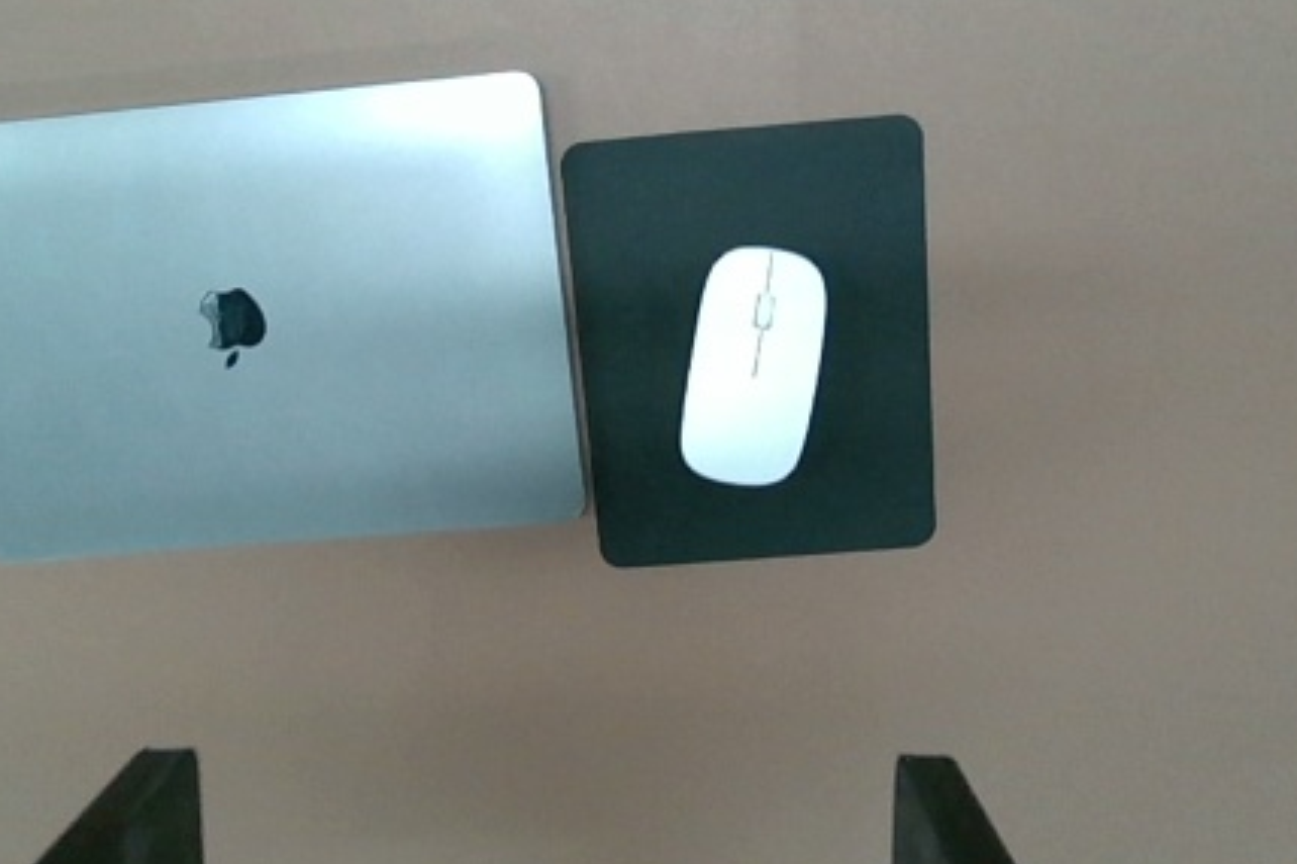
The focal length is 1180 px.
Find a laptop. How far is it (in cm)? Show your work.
Location: (234, 322)
Opposite edges: (213, 104), (256, 541)
Size in the image = √((256 - 213)² + (541 - 104)²) = 439 px
Actual size ≈ 20.8 cm
Distance = focal length · actual size / size in the image = 1180 · 20.8 / 439 = 55.9 cm
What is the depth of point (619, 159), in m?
0.53
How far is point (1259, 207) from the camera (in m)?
0.53
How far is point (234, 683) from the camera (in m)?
0.60
